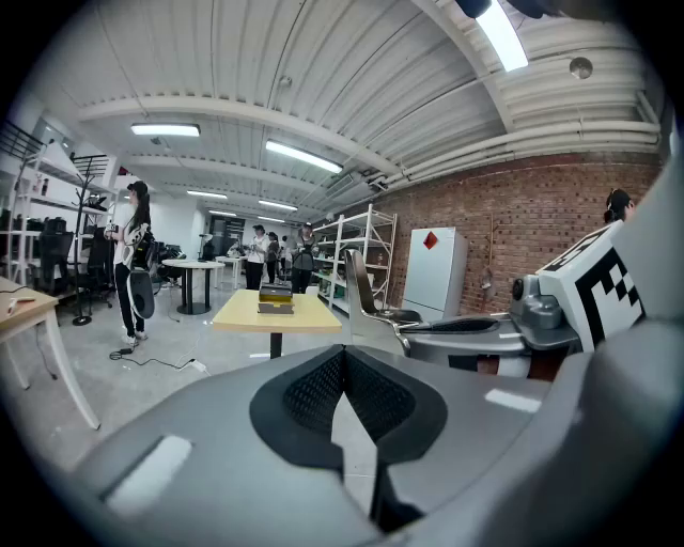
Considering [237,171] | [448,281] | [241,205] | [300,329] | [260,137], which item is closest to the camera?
[300,329]

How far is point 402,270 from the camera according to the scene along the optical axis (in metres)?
7.405

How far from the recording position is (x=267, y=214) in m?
15.272

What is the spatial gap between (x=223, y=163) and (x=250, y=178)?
2.457m

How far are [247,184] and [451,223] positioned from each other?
44.206 feet

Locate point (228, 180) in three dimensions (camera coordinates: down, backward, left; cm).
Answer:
(-663.9, -930.7, 874.0)

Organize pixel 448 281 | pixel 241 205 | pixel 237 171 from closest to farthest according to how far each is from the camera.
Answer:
pixel 448 281, pixel 237 171, pixel 241 205

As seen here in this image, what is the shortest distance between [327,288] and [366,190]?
6.720 meters

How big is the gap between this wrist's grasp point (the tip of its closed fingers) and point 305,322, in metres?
2.127

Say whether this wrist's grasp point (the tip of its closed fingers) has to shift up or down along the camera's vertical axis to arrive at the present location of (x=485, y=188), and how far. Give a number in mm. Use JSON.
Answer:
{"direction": "up", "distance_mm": 2900}

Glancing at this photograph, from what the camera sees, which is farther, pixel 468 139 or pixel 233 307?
pixel 468 139

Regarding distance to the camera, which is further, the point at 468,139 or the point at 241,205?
the point at 241,205

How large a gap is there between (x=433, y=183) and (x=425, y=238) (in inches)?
136.20

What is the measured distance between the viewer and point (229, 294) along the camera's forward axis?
8086 mm

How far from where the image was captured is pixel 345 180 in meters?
8.094

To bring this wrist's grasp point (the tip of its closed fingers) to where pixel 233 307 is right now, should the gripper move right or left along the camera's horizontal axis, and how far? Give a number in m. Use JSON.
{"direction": "left", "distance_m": 1.621}

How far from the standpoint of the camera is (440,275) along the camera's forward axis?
4.119 metres

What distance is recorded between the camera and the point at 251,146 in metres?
6.059

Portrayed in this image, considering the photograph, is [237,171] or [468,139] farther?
[237,171]

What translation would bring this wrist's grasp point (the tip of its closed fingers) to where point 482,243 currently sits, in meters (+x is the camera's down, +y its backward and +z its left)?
(-0.966, -4.313, -4.503)

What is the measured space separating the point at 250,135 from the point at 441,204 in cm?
875.2

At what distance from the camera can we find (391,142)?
217.42 inches

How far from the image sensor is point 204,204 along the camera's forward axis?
12.702m

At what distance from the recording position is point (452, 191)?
5317 mm

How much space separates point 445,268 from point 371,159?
18.174 feet

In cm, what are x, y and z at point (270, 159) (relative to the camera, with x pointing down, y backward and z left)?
(-610.7, -736.2, 421.1)

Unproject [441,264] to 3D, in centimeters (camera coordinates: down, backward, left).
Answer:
(-16.4, -410.9, -262.6)
